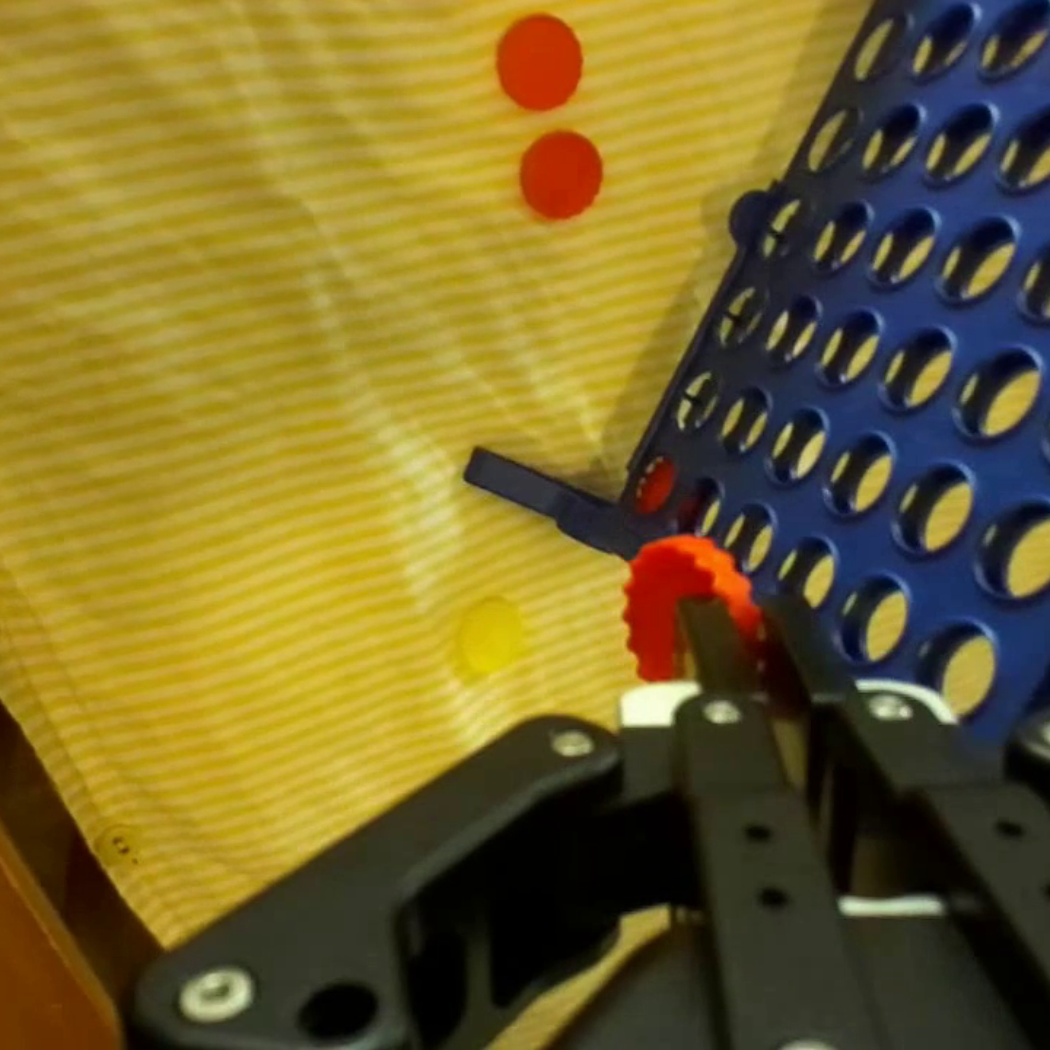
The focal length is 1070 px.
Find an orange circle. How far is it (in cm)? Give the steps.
Location: (537, 53)
Opposite edges: (496, 61), (582, 61)
Apparent size = 582 - 496 = 86 px
Physical size ~ 3.2 cm
Distance = focal length * physical size / apparent size = 1070 * 3.2 / 86 = 39.8 cm
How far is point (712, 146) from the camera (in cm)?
42.1
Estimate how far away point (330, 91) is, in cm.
36.4
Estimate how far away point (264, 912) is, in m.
0.094
